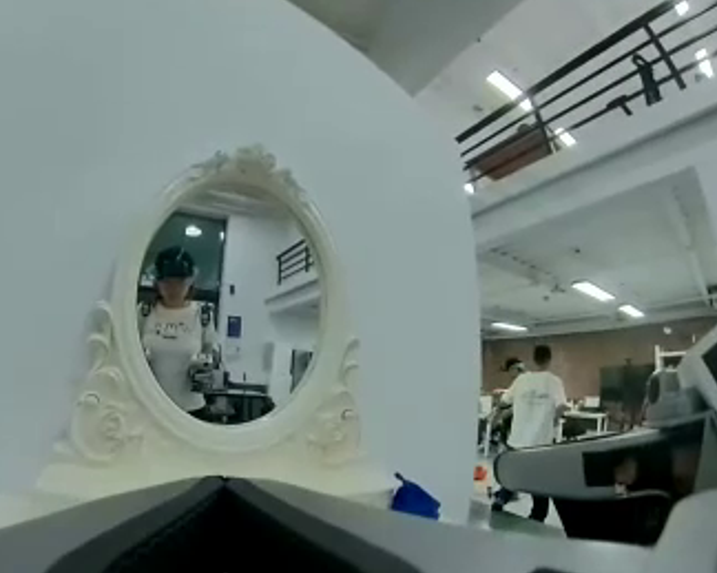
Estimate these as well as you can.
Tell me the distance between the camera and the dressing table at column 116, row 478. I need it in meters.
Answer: around 0.419 metres
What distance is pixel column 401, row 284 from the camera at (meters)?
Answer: around 1.030 metres
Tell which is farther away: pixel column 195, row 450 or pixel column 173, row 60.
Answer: pixel column 173, row 60
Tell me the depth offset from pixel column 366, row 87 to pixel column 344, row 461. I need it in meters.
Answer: around -0.421 metres
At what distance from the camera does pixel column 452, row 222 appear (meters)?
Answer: around 1.294 metres
